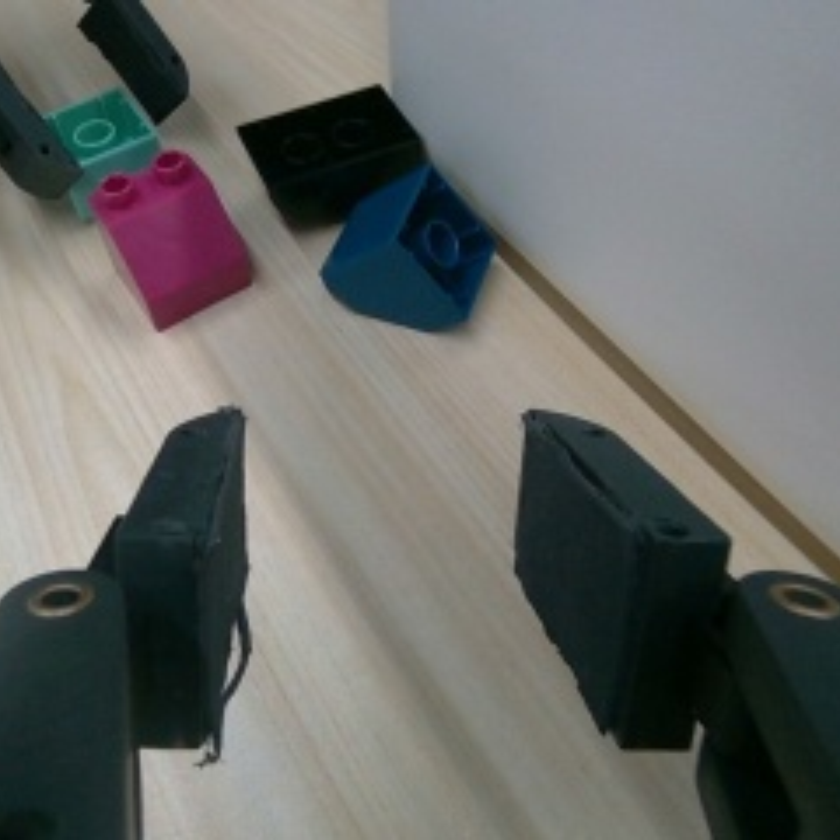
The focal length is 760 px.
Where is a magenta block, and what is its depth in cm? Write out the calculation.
Location: (173, 236)
Edge pixels: (140, 173), (205, 305)
Apparent size = √((205 - 140)² + (305 - 173)²) = 147 px
Real size ≈ 4.0 cm
Distance = focal length × real size / apparent size = 760 × 4.0 / 147 = 20.7 cm
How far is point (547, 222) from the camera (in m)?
0.19
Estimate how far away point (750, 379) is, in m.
0.16
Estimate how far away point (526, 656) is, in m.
0.16
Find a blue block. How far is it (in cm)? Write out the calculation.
Location: (404, 271)
Edge pixels: (382, 319), (447, 187)
Apparent size = √((447 - 382)² + (319 - 187)²) = 147 px
Real size ≈ 4.0 cm
Distance = focal length × real size / apparent size = 760 × 4.0 / 147 = 20.7 cm
